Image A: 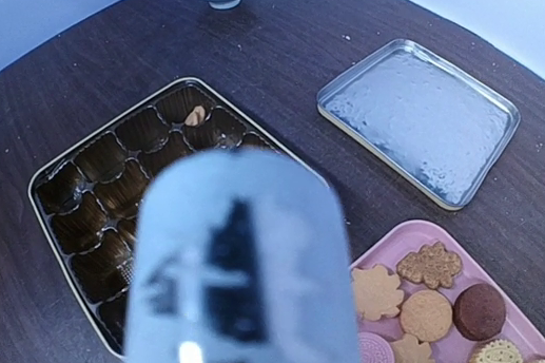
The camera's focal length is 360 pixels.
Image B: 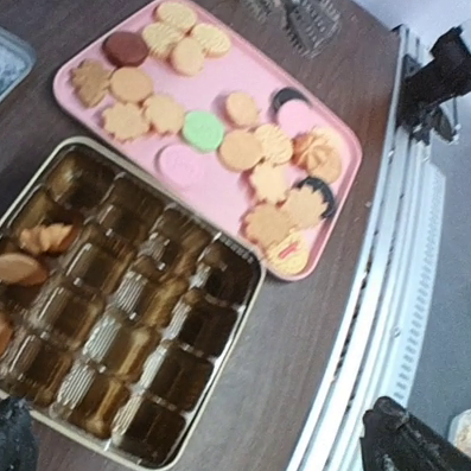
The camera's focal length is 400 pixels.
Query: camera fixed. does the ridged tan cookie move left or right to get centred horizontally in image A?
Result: left
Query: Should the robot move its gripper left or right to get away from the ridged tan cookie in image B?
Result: right
